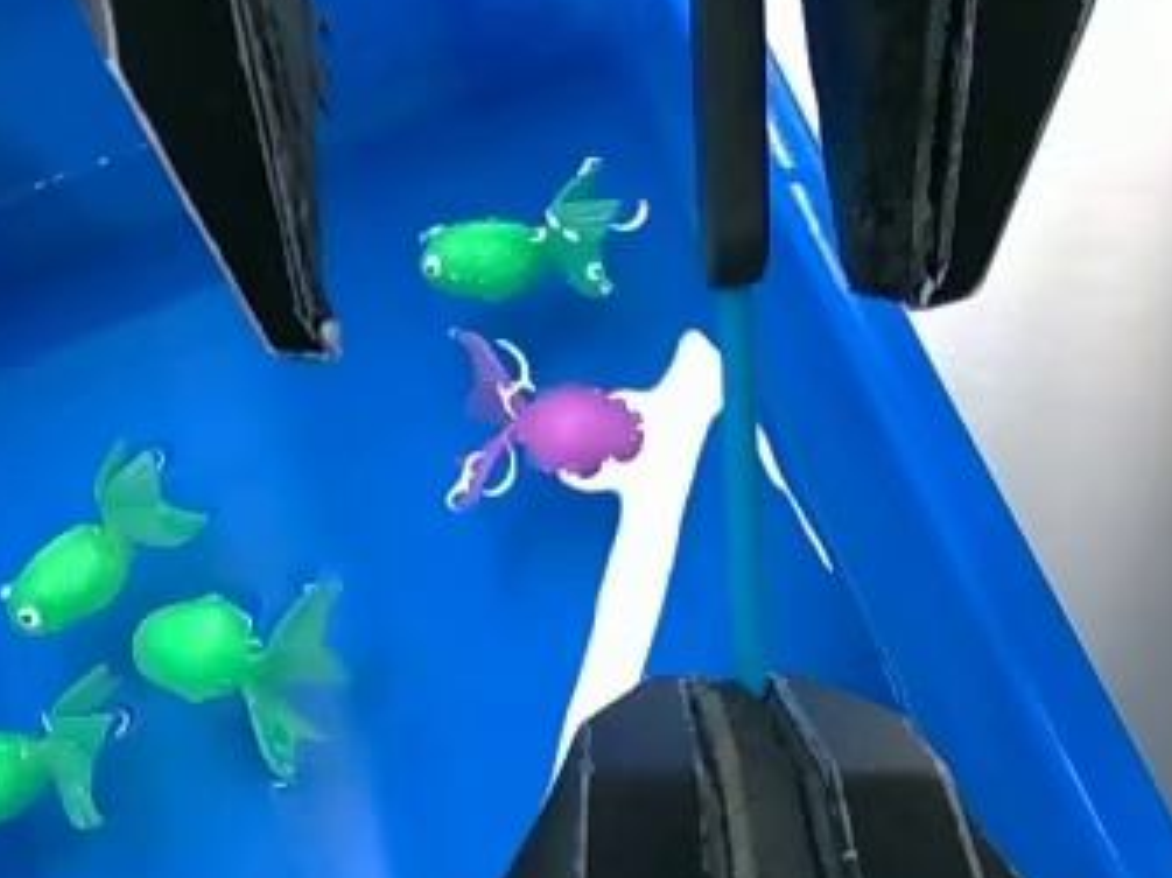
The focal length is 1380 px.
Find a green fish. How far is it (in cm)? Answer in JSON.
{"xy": [82, 568], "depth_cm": 22.3}
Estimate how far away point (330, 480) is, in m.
0.23
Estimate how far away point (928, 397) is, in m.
0.17
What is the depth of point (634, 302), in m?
0.24
